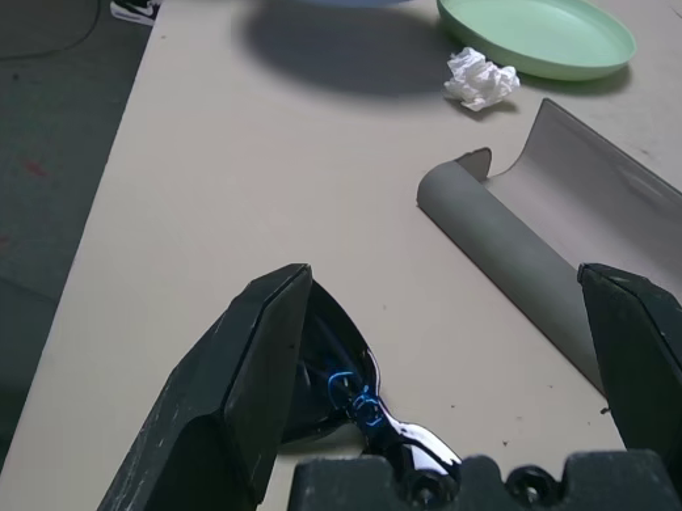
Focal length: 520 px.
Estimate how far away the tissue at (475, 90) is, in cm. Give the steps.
Actual size ≈ 3.5 cm
Edges: (467, 108), (489, 62)
Size in the image = sqrt((489 - 467)^2 + (108 - 62)^2) = 51 px
Distance from the camera = focal length * actual size / size in the image = 520 * 3.5 / 51 = 35.7 cm
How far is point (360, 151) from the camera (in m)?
0.312
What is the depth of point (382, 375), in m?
0.208
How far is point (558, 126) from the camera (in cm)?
29.9
